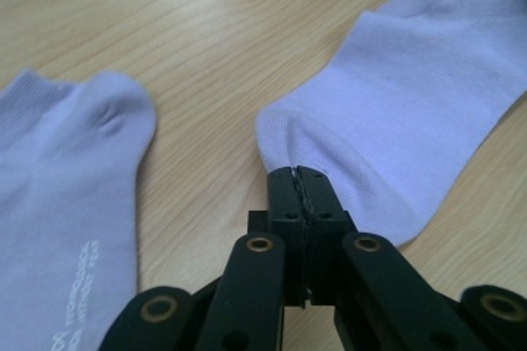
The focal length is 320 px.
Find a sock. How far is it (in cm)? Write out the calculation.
Location: (387, 122)
Endpoints: (348, 33), (480, 142)
Size in the image = √((480 − 348)² + (142 − 33)²) = 171 px
Actual size ≈ 8.3 cm
Depth = focal length × actual size ÷ size in the image = 320 × 8.3 ÷ 171 = 15.5 cm
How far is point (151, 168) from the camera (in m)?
0.142
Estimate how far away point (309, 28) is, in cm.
18.0
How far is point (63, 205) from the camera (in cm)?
12.7
